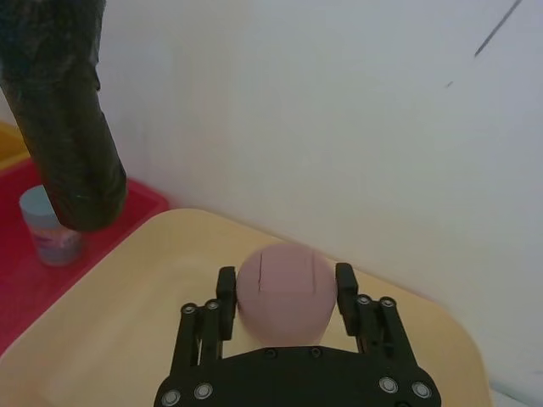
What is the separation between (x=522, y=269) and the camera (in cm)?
30.4

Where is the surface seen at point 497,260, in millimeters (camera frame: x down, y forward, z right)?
(53, 308, 212)

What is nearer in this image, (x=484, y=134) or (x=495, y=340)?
(x=484, y=134)

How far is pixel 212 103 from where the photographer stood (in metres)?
0.324

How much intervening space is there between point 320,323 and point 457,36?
0.216m

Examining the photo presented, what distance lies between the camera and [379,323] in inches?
5.61

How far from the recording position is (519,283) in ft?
1.025

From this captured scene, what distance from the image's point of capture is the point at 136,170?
16.09 inches

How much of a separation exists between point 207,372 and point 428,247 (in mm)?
282

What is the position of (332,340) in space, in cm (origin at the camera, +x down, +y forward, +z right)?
(14.7, 35.8, 6.8)

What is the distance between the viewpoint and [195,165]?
0.373 m

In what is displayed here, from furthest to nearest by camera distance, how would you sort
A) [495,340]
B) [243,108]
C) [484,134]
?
[495,340] > [243,108] > [484,134]

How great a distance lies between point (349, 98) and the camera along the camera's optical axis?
0.914ft

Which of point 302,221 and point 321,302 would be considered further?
point 302,221

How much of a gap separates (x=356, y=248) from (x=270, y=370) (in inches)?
10.60

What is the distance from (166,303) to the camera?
0.360 metres

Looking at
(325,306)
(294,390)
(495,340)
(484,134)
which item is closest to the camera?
(294,390)

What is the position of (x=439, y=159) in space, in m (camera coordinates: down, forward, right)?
(-0.037, 0.280, 0.143)

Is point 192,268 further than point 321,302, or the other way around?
point 192,268

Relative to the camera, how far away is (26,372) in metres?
0.232

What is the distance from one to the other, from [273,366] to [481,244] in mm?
278

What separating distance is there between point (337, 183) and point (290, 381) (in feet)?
0.800

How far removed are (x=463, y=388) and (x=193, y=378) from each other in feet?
1.036
